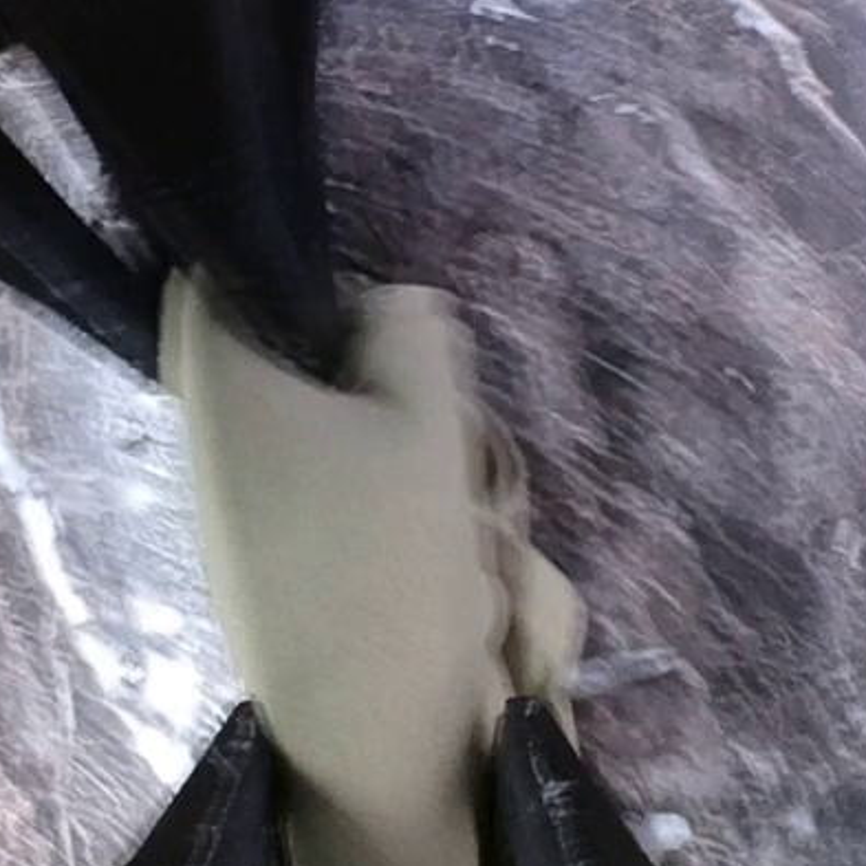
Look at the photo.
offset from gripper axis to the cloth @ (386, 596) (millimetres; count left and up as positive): [0, 31]
